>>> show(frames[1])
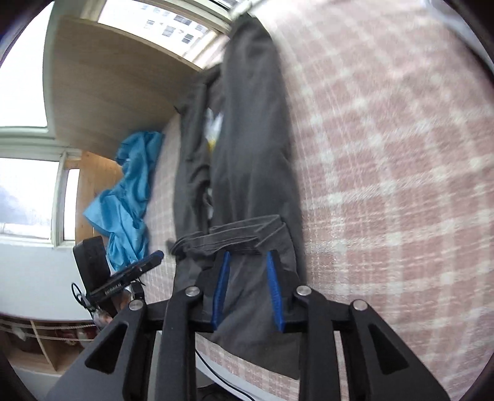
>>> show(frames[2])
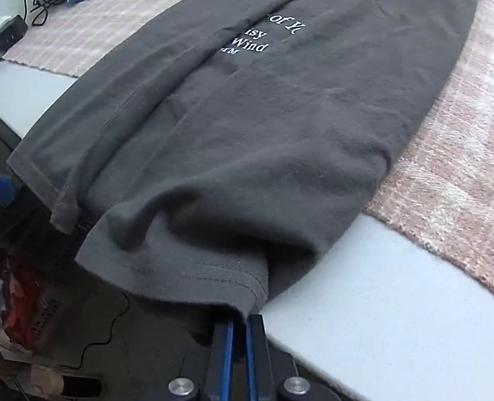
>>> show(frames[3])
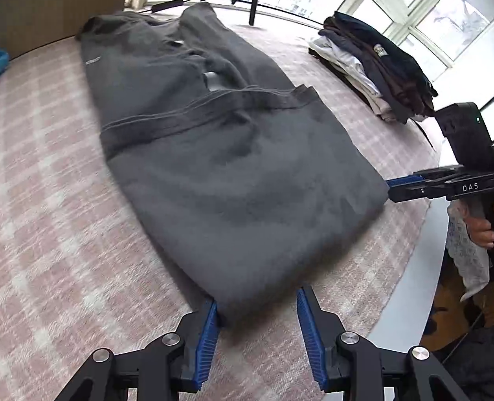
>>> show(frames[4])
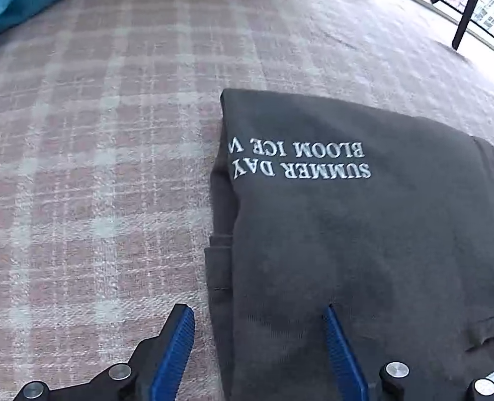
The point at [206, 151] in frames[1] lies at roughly 29.7 cm from the camera.
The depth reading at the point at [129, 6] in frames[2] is 36.1 cm.
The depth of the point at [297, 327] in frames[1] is 6.3 cm.
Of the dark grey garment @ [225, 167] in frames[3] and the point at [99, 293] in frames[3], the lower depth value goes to the point at [99, 293] in frames[3].
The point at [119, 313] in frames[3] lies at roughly 13.5 cm from the camera.
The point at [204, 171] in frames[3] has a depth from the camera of 18.8 cm.
